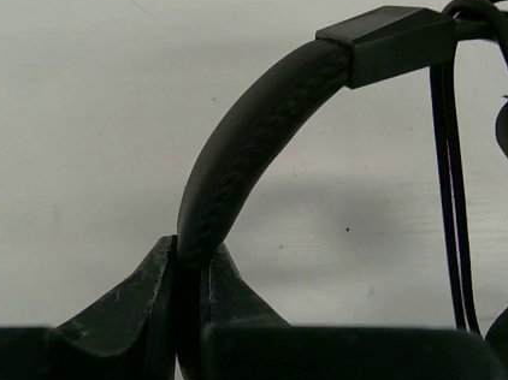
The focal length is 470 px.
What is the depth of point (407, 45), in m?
0.106
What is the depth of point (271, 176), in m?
0.346
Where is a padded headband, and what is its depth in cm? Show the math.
Position in the image: (250, 140)
Opposite edges: (178, 238), (328, 42)
Apparent size = √((328 - 178)² + (238 - 42)²) = 247 px
True size ≈ 6.1 cm
Depth = focal length × true size / apparent size = 470 × 6.1 / 247 = 11.6 cm
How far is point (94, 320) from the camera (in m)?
0.083
